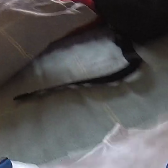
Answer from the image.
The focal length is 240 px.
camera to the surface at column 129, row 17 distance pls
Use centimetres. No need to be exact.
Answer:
Depth: 40 centimetres.
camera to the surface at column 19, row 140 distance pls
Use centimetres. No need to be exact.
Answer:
Depth: 29 centimetres.
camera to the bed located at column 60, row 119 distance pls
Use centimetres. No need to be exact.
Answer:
Depth: 31 centimetres.
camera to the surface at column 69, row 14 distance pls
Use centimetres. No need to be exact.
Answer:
Depth: 41 centimetres.
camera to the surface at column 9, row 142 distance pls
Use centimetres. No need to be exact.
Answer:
Depth: 29 centimetres.
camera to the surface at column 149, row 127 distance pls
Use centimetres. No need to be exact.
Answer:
Depth: 26 centimetres.
